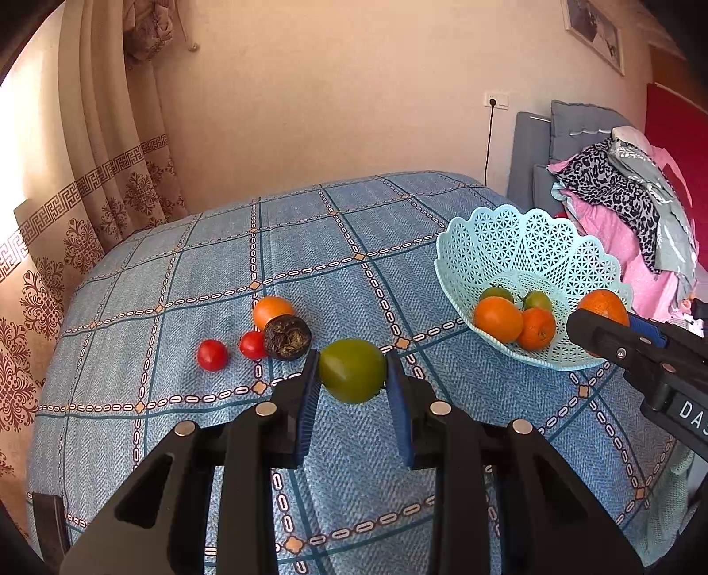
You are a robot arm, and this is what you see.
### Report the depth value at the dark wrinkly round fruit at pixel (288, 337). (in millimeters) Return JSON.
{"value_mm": 209}

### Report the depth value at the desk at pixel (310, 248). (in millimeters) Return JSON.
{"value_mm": 343}

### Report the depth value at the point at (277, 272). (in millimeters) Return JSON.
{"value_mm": 309}

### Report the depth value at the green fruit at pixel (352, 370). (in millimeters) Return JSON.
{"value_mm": 107}

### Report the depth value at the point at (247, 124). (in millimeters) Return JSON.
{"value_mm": 883}

